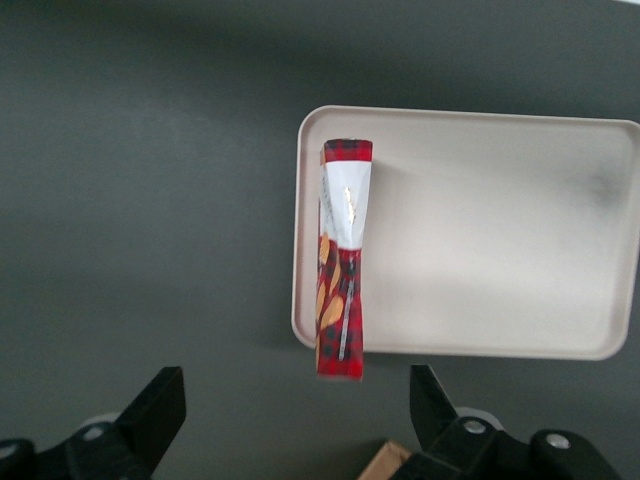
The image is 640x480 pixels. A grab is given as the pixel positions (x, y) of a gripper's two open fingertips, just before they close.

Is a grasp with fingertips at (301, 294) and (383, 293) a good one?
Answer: Yes

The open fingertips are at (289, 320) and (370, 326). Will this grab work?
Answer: No

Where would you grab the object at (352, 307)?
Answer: [[309, 260], [383, 270]]

